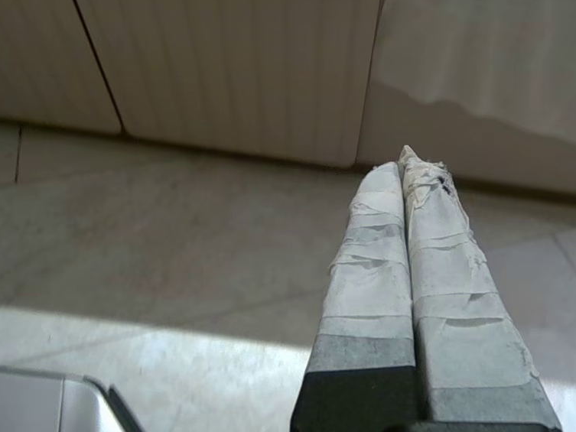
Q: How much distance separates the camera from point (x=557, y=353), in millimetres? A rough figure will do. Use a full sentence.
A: Point (x=557, y=353) has a depth from the camera of 728 millimeters.
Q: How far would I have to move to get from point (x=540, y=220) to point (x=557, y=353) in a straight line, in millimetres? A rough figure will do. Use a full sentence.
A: Point (x=540, y=220) and point (x=557, y=353) sit about 255 millimeters from each other.
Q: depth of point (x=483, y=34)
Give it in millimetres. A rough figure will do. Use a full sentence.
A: The camera is separated from point (x=483, y=34) by 623 millimeters.
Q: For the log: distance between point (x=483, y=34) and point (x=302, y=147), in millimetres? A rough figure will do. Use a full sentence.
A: From point (x=483, y=34) to point (x=302, y=147) it is 370 millimeters.
